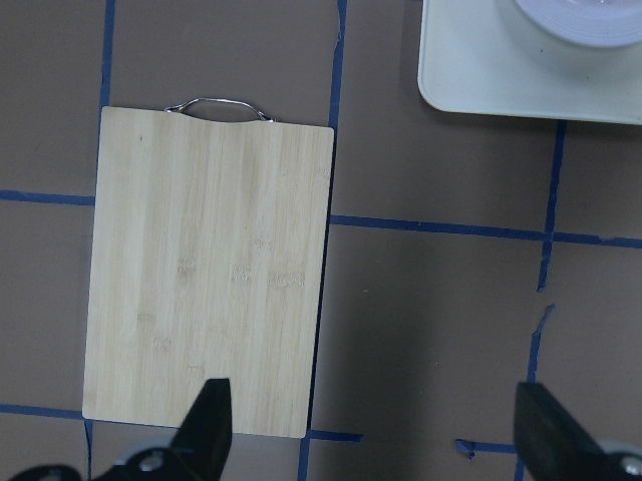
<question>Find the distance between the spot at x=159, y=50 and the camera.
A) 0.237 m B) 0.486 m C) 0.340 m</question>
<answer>B)</answer>
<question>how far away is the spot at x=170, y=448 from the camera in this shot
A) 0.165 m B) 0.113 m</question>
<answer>B)</answer>
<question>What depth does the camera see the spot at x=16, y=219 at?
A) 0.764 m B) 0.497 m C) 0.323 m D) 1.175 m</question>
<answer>B)</answer>
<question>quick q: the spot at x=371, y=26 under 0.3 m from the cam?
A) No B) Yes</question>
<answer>A)</answer>
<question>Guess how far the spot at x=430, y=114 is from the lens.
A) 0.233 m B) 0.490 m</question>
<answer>B)</answer>
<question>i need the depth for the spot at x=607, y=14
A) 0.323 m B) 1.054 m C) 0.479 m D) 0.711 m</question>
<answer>C)</answer>
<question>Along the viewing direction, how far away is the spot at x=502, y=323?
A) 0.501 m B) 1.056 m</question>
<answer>A)</answer>
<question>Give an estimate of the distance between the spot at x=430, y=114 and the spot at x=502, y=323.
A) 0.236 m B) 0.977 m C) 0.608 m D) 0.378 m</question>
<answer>A)</answer>
